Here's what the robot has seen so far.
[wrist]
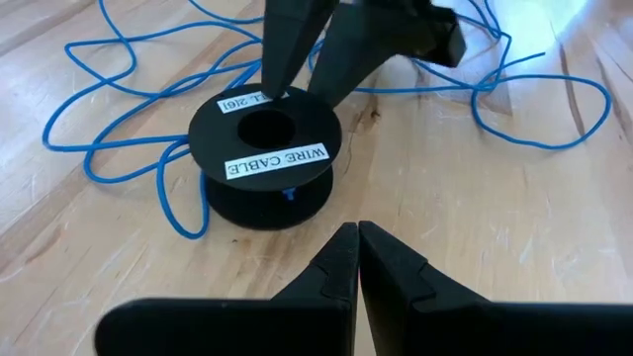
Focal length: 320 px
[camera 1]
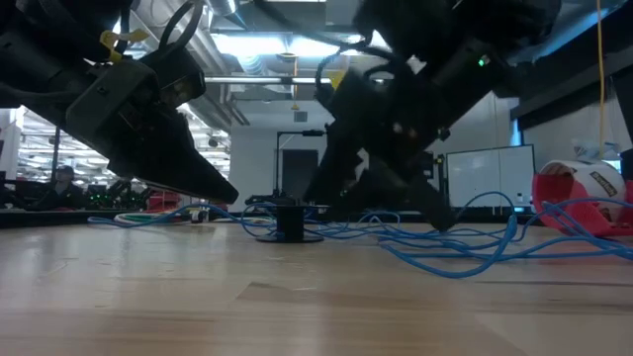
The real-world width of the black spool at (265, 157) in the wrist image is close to 0.059 m.
